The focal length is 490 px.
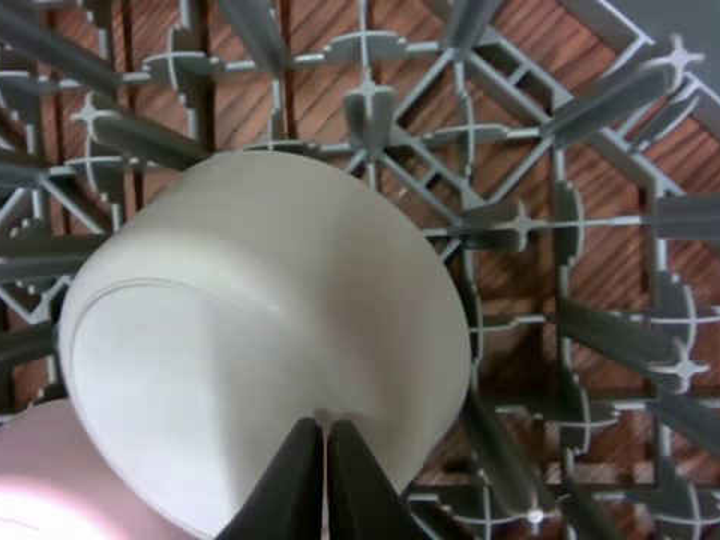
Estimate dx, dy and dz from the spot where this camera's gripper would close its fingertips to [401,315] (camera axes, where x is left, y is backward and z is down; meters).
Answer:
(-0.017, -0.023, -0.023)

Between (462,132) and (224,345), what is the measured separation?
0.135 meters

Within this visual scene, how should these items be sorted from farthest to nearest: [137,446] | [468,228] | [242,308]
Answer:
[468,228], [137,446], [242,308]

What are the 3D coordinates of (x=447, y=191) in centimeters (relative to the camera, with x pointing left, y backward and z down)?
(-3.6, -20.3, -3.2)

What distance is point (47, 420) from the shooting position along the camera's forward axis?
0.528 ft

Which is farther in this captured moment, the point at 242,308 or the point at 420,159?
the point at 420,159

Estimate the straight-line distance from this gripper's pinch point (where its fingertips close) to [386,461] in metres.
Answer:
0.024

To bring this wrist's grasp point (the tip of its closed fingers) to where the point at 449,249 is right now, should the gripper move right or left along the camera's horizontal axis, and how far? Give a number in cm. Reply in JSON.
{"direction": "right", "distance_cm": 4.3}

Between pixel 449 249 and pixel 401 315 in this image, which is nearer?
pixel 401 315

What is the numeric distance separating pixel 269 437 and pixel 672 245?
0.177 meters

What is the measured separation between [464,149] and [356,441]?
144 mm

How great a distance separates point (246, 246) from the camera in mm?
102

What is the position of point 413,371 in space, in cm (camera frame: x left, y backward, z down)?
(-1.2, -11.8, 2.4)

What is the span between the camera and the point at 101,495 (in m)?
0.139

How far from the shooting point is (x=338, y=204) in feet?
0.395

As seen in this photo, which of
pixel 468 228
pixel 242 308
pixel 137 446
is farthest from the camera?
pixel 468 228

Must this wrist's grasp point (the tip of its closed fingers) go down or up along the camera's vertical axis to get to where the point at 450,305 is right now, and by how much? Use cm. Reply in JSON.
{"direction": "up", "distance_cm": 2.5}

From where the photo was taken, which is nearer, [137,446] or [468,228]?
[137,446]

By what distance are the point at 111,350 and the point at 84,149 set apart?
0.443ft

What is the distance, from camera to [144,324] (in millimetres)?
108

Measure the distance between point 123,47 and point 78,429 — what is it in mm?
159

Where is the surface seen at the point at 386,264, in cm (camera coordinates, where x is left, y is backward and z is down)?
(-0.6, -11.9, -0.1)

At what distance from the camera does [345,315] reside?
4.14 inches

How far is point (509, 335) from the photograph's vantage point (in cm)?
20.7

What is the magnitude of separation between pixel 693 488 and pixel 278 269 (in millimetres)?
196

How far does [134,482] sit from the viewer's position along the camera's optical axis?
13.0cm

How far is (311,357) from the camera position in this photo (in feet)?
0.328
